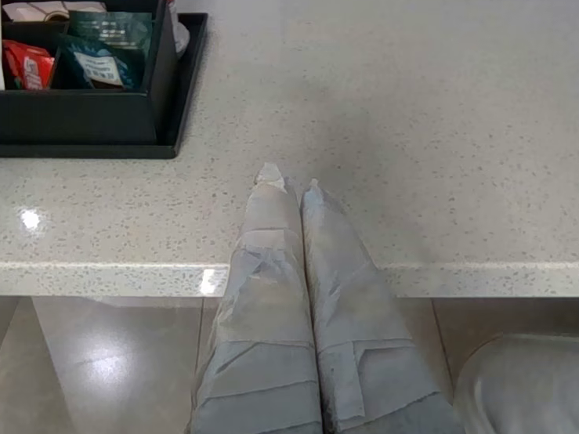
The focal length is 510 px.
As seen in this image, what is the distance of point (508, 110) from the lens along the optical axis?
44.1 centimetres

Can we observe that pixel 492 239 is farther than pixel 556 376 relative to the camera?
No

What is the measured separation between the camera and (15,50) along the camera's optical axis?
16.05 inches

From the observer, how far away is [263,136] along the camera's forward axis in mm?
422

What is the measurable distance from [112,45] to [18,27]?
0.285ft

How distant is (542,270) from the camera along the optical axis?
1.089ft

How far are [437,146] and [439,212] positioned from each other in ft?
0.241

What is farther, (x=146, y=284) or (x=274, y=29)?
(x=274, y=29)

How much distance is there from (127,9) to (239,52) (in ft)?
0.381

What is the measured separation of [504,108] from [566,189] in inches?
3.93

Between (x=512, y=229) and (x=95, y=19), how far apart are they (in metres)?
0.366

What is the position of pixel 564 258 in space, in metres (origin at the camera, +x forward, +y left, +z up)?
(0.334, -0.174, -0.027)

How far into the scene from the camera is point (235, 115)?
1.448ft

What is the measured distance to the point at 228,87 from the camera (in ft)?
1.545

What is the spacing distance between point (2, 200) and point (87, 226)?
0.248 feet

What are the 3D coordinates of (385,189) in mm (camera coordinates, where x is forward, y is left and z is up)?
(377, -69, 20)

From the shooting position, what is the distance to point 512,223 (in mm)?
354

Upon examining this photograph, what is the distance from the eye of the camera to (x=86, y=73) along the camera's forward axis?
41.3cm

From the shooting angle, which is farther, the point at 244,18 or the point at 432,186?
the point at 244,18

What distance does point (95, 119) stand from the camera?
1.283 ft

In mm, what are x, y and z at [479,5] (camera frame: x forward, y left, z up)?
(572, -205, 229)
